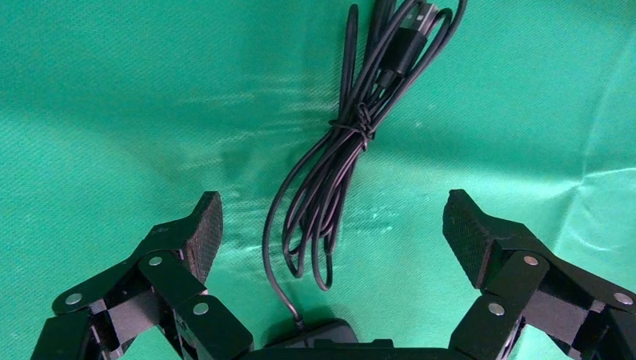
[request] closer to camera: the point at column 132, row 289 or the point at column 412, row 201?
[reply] point at column 132, row 289
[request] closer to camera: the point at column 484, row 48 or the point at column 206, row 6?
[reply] point at column 206, row 6
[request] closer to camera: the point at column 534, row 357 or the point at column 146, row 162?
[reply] point at column 146, row 162
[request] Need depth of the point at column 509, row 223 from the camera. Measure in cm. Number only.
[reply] 12.1
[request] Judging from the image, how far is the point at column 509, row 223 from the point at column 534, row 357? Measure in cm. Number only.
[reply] 16.1
